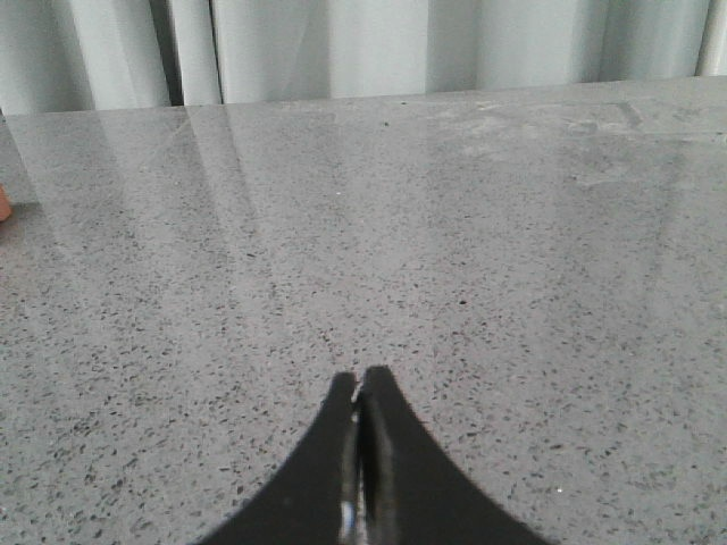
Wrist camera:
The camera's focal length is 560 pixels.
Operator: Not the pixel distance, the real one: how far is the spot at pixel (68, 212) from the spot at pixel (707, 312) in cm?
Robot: 38.7 centimetres
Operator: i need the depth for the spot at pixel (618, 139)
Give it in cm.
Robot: Roughly 45.4 centimetres from the viewpoint.
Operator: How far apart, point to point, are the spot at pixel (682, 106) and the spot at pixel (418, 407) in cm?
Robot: Just about 46.0 centimetres.
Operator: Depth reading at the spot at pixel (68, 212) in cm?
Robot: It's roughly 39.1 centimetres from the lens.
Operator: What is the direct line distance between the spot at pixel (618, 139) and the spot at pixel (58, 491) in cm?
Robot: Looks like 44.3 centimetres.
